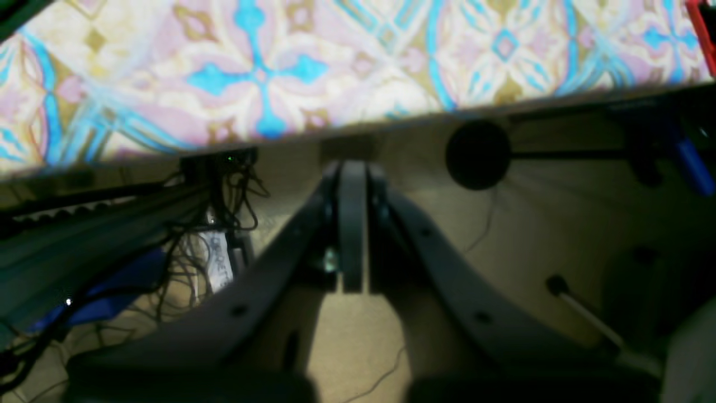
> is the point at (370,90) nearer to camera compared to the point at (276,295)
No.
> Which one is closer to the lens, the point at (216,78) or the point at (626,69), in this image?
The point at (216,78).
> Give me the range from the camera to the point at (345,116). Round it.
15 cm.
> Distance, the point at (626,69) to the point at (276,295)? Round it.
23 cm.
